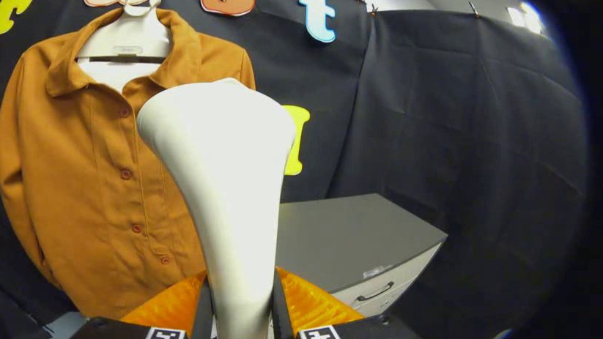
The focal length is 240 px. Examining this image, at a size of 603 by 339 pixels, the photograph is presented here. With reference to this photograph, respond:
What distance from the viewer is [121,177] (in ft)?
0.831

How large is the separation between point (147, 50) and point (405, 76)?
106.9cm

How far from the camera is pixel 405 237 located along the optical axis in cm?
50.6

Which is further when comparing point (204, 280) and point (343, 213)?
point (343, 213)

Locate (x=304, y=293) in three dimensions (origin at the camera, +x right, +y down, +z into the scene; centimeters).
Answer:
(0.5, 7.2, 10.8)

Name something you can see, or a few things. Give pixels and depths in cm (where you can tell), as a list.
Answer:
- white hanger [128,39]
- orange shirt [91,189]: 23.1 cm
- grey cabinet [355,240]: 46.9 cm
- white steamer [223,189]: 10.5 cm

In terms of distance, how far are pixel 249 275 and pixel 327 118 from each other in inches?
40.30

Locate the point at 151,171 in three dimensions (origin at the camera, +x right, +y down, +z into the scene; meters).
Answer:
(-0.201, 0.003, 0.279)

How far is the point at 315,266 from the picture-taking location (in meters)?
0.369

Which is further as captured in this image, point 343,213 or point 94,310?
point 343,213

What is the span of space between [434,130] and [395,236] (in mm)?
648

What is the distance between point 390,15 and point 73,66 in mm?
1396

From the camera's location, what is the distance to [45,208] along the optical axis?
0.185 meters

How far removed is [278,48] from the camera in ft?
2.592

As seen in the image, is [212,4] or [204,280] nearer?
[204,280]

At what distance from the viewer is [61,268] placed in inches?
7.93

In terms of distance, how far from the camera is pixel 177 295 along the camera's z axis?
9.2cm

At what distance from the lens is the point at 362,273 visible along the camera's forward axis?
368 millimetres
